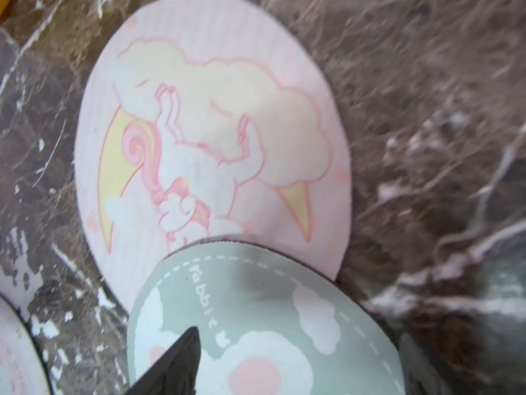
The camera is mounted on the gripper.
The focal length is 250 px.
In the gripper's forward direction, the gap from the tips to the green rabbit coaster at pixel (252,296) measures 2 cm.
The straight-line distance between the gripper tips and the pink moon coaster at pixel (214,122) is 9 cm.
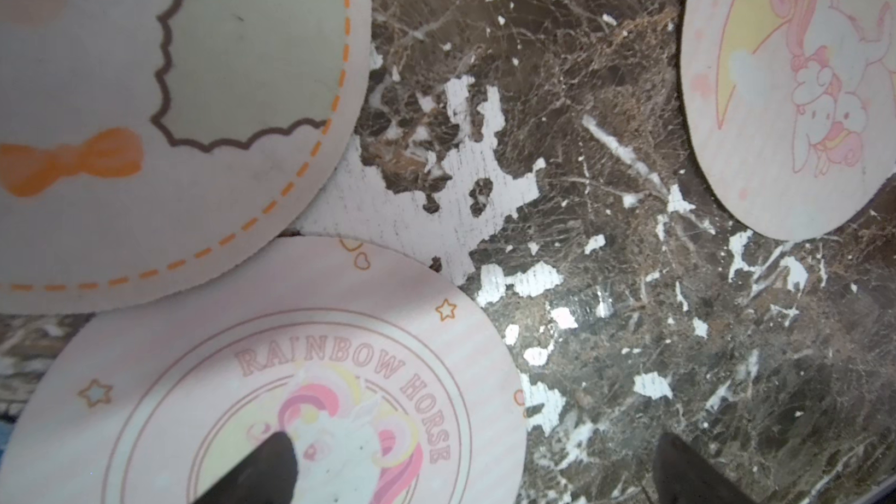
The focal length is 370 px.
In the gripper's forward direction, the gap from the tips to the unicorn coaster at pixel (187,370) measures 3 cm.
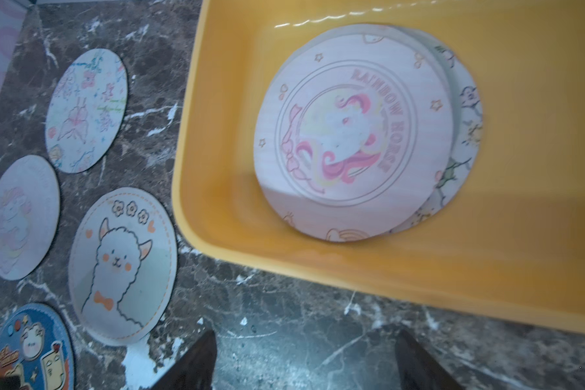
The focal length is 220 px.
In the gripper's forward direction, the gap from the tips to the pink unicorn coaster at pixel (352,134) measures 14 cm.
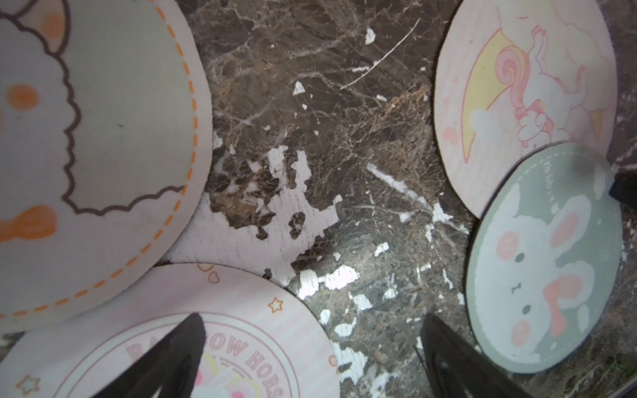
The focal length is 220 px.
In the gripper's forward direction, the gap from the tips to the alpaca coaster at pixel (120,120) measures 4 cm.
